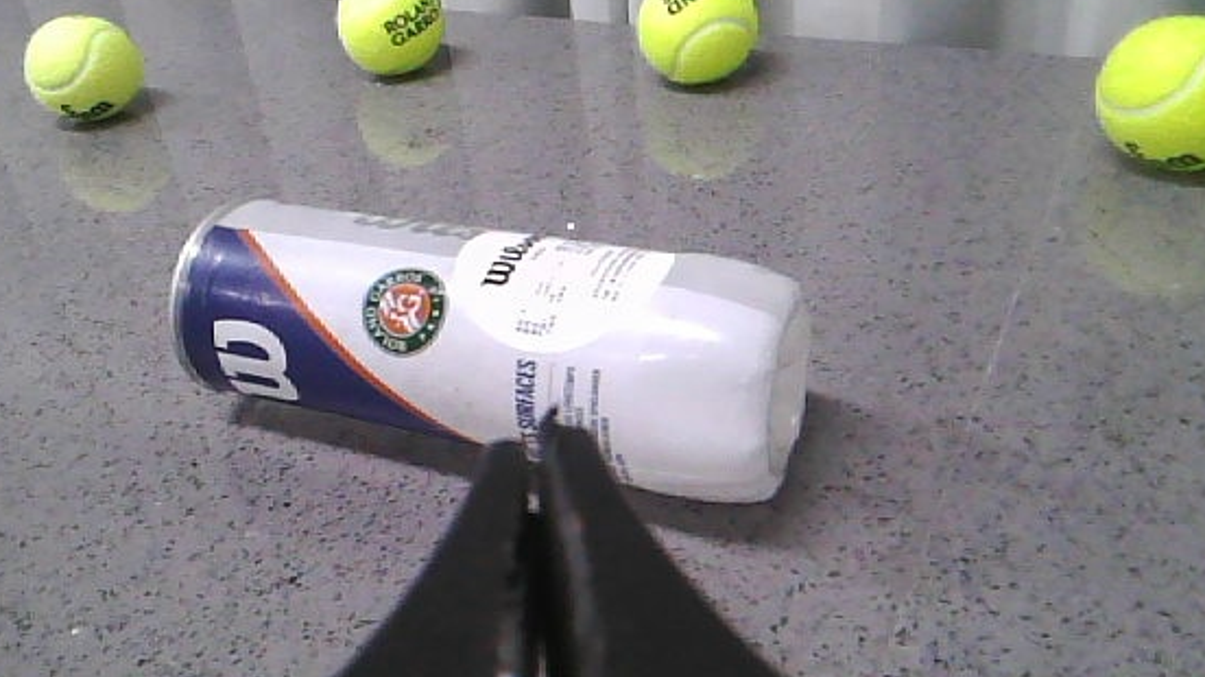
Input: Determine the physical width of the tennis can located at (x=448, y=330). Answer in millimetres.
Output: Around 68 millimetres.
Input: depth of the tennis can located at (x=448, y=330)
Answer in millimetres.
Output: Around 337 millimetres.
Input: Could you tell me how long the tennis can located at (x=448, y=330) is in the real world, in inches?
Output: Around 8.6 inches.
